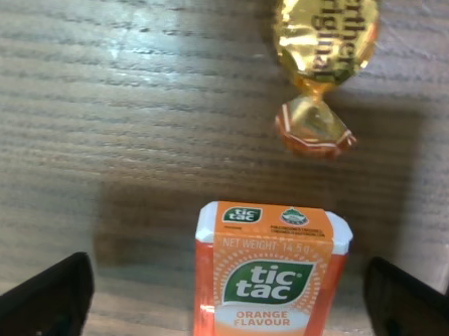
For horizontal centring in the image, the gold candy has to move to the left.
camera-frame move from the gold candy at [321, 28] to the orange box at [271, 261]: 0.8 cm left, 5.3 cm down and 1.4 cm forward
